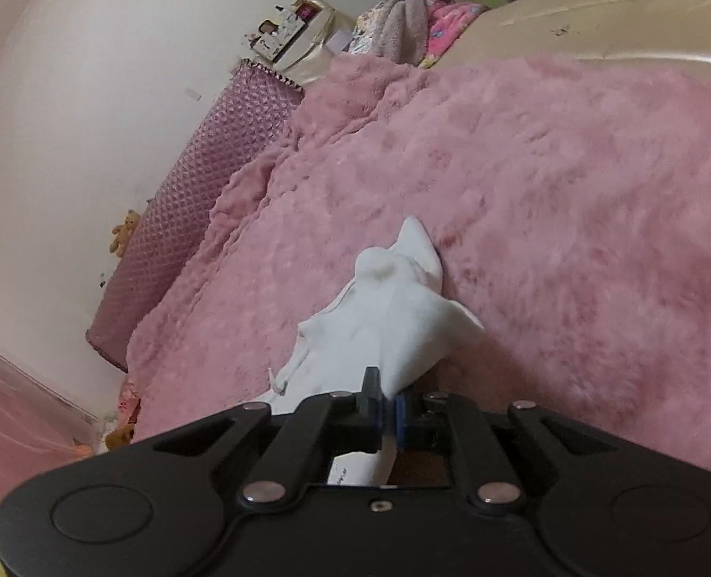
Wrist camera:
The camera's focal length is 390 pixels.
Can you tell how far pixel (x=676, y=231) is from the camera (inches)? 5.7
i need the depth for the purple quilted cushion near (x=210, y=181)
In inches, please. 75.3
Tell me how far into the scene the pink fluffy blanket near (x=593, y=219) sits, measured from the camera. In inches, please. 7.6
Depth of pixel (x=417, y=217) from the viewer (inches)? 15.2
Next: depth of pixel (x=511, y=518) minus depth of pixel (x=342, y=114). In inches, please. -37.4
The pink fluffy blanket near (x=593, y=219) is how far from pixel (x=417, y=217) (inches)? 8.2
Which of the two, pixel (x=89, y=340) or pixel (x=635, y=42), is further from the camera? pixel (x=89, y=340)
